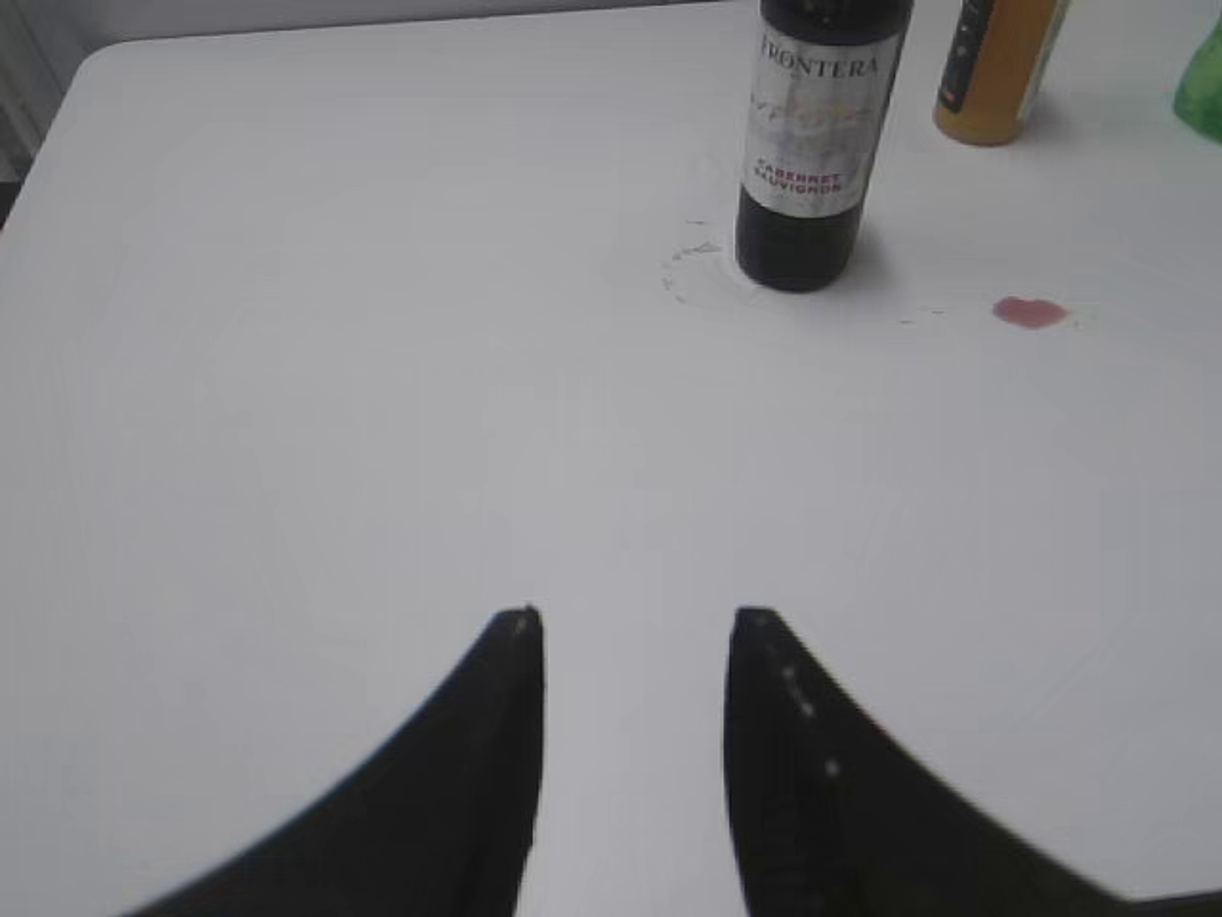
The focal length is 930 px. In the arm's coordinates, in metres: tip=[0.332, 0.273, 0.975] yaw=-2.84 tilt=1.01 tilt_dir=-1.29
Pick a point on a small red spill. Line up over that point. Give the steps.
Small red spill: pixel (1032, 312)
Where the gripper would land: below the picture
Gap right in the picture ≈ 0.198 m
Gap up in the picture ≈ 0.270 m
Picture right, in the arm's axes = (cos(yaw), sin(yaw)) = (cos(-2.84), sin(-2.84)) = (-0.955, -0.297)
Picture up, in the arm's axes = (-sin(yaw), cos(yaw)) = (0.297, -0.955)
Move = gap right × picture right + gap up × picture up = 0.198 × (-0.955, -0.297) + 0.270 × (0.297, -0.955) = (-0.109, -0.317) m
Goal = tip + move = (0.332, 0.273) + (-0.109, -0.317) = (0.223, -0.044) m
Length of the move = √((-0.109)² + (-0.317)²) = 0.335 m
Lined up before moving (within 0.02 m)? 0.335 ≥ 0.02, so no
